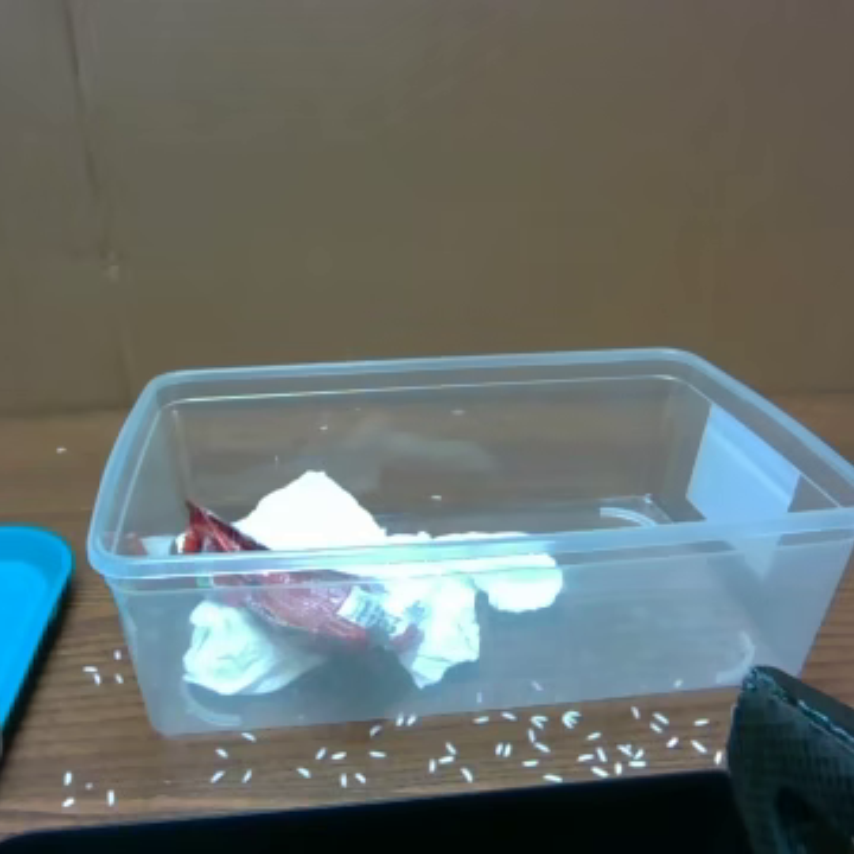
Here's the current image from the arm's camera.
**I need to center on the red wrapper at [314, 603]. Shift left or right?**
Left, I think.

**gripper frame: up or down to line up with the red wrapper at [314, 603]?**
You'd move down.

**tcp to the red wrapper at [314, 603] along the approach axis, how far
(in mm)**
Roughly 167 mm ahead of the tips.

